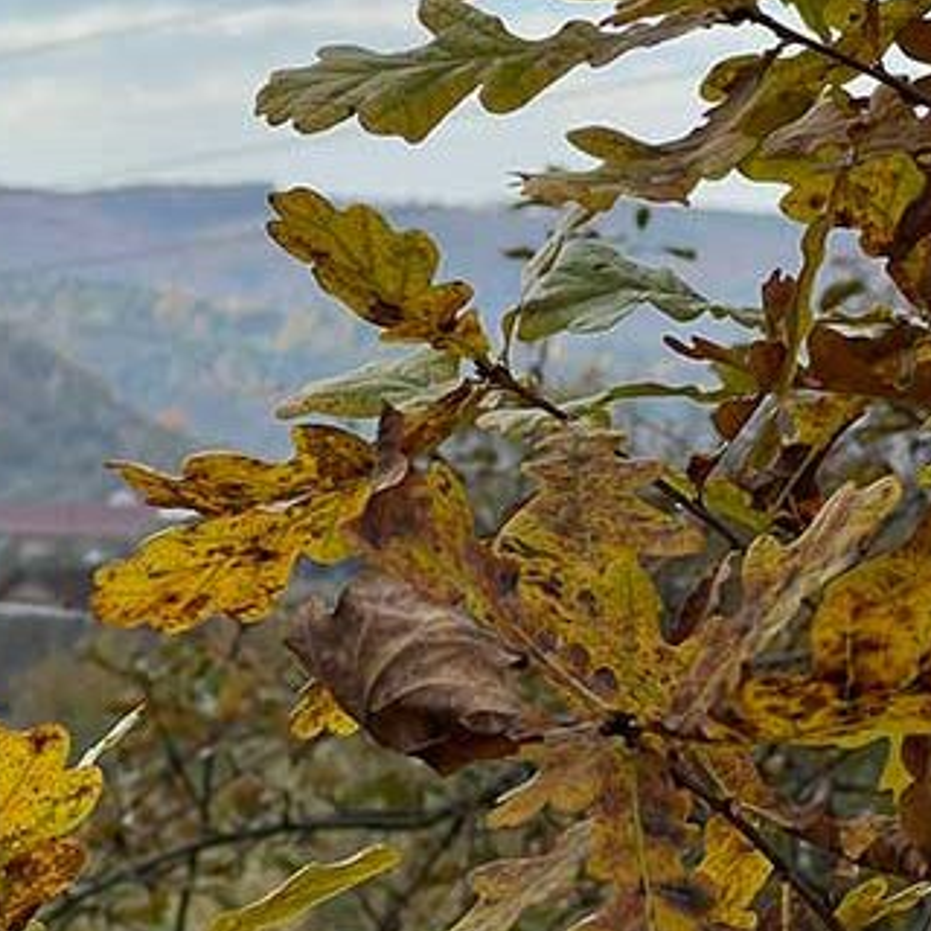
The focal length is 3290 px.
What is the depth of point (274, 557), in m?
0.74
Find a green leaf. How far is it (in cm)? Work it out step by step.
Location: (443, 68)
Edges: (257, 109), (693, 21)
Size in the image = √((693 - 257)² + (109 - 21)²) = 445 px
True size ≈ 10.1 cm
Distance = focal length · true size / size in the image = 3290 · 10.1 / 445 = 74.7 cm
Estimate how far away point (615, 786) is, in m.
0.69
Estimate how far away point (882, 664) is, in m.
0.68
